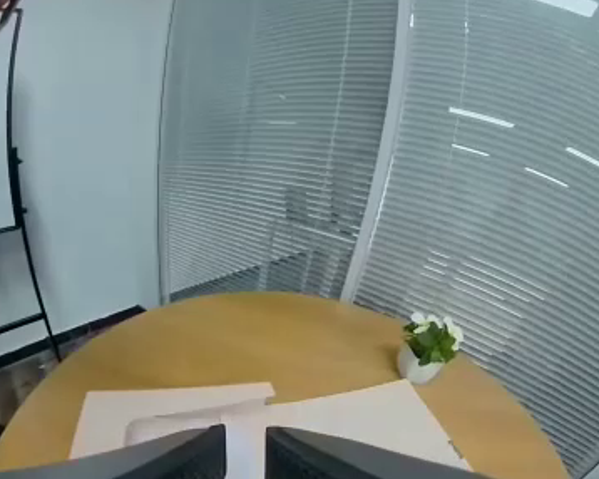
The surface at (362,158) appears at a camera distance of 0.824 meters.
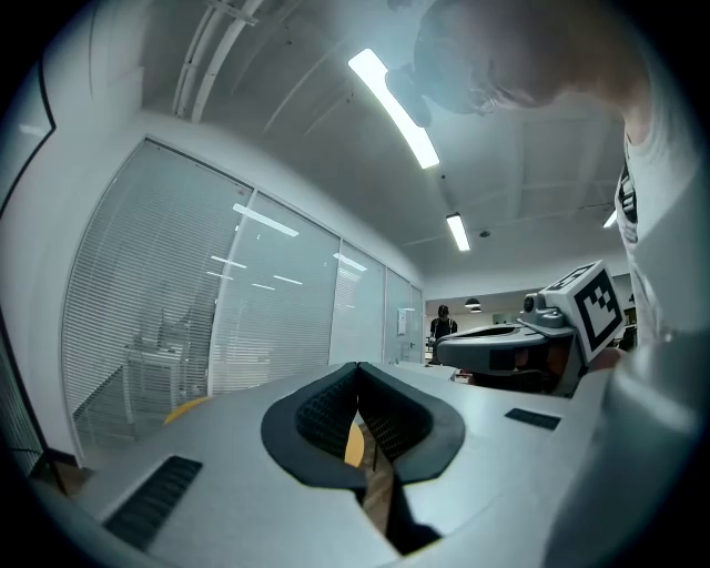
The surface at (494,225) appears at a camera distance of 2.918 meters.
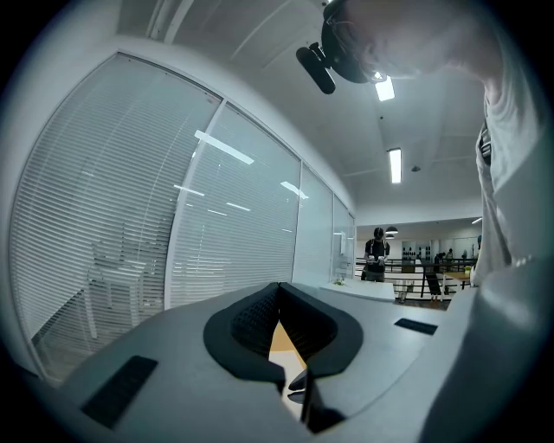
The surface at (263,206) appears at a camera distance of 1.166 meters.
